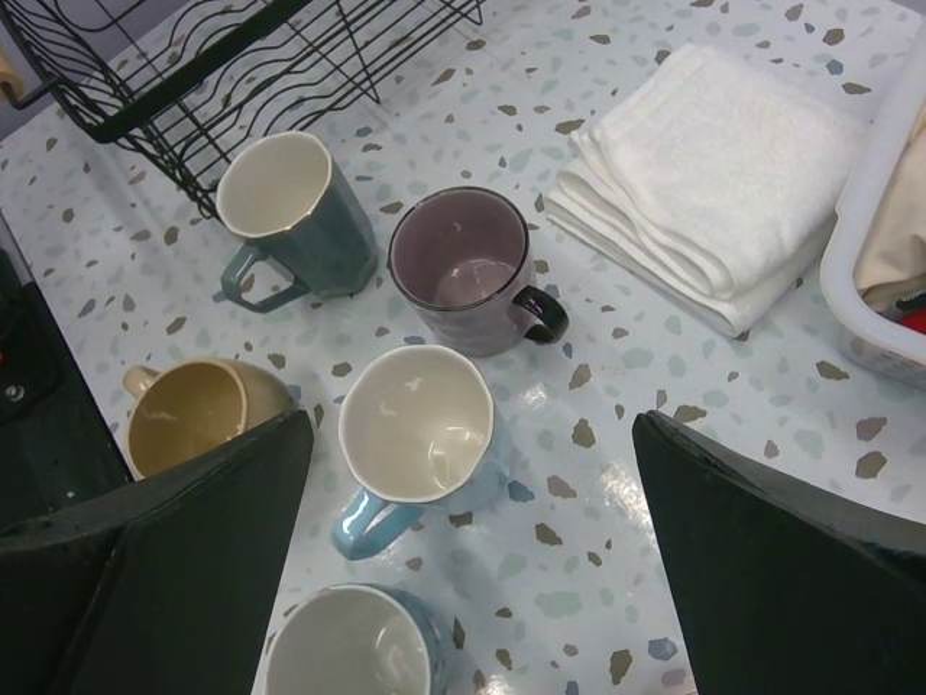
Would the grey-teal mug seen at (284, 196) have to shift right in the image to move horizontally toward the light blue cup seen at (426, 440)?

yes

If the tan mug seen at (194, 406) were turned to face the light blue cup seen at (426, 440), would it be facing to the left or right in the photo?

right

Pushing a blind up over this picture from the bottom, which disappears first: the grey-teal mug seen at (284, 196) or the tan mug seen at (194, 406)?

the tan mug

